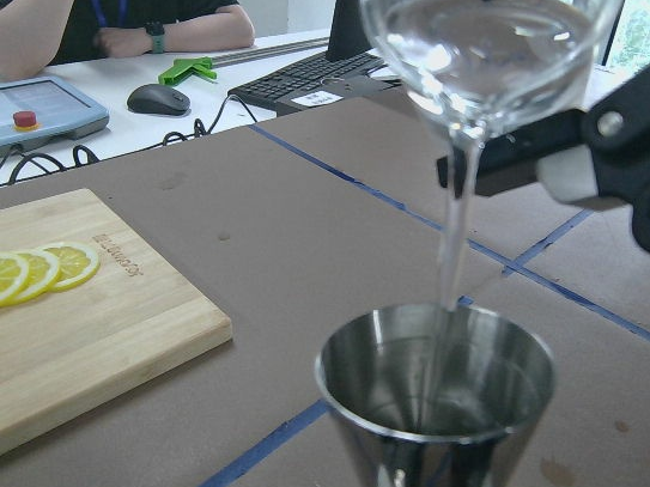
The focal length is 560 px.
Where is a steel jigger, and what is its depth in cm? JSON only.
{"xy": [437, 395], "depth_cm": 13.9}
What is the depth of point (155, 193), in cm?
55.0
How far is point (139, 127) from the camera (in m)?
0.925
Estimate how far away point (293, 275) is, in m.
0.459
